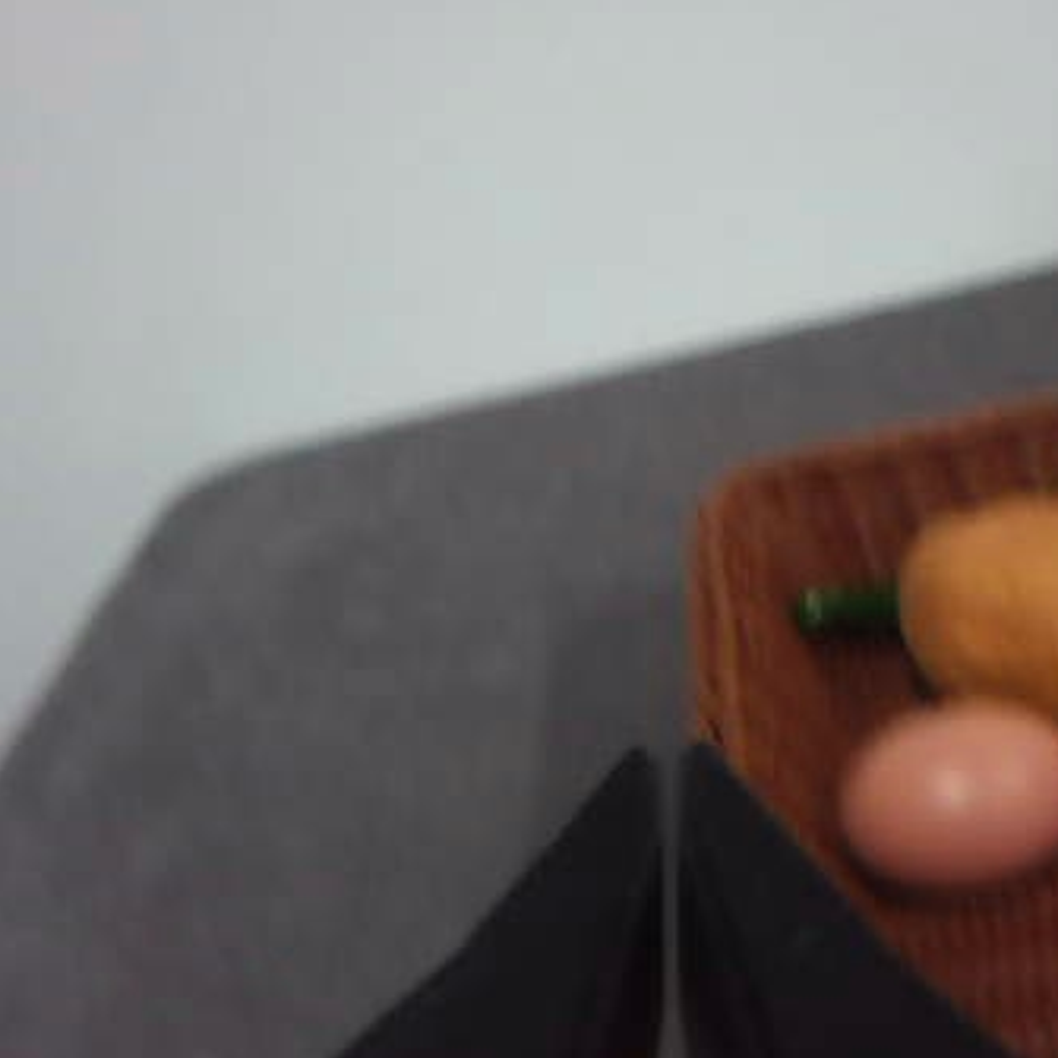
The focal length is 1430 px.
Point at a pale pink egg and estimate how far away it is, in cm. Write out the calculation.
Pixel: (967, 791)
Opposite edges: (941, 705), (985, 883)
Size in pixels = √((985 - 941)² + (883 - 705)²) = 183 px
Physical size ≈ 4.2 cm
Depth = focal length · physical size / size in pixels = 1430 · 4.2 / 183 = 32.8 cm
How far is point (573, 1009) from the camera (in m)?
0.082
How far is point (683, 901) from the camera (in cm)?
11.2
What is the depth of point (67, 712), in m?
0.565
